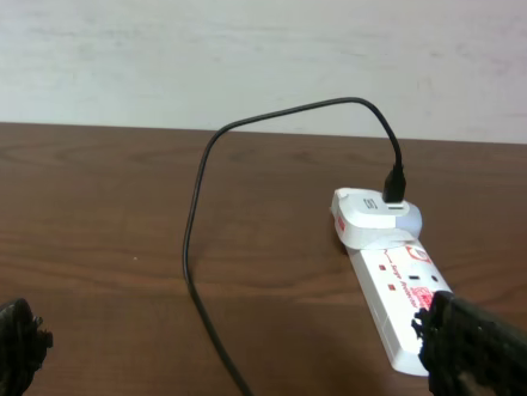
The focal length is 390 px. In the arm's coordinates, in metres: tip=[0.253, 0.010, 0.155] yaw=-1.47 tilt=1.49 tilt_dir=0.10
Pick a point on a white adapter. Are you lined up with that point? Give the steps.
White adapter: pixel (378, 226)
Going straight down, the gripper lands: below the picture
Gap right in the picture ≈ 0.130 m
Gap up in the picture ≈ 0.205 m
Picture right, in the arm's axes = (cos(yaw), sin(yaw)) = (cos(-1.47), sin(-1.47)) = (0.101, -0.995)
Picture up, in the arm's axes = (-sin(yaw), cos(yaw)) = (0.995, 0.101)
Move = gap right · picture right + gap up · picture up = 0.130 · (0.101, -0.995) + 0.205 · (0.995, 0.101) = (0.217, -0.109) m
New position = tip + move = (0.253, 0.010) + (0.217, -0.109) = (0.470, -0.099) m
Distance to move = √(0.217² + (-0.109)²) = 0.243 m
Lined up (within 0.02 m)? 0.243 ≥ 0.02, so no
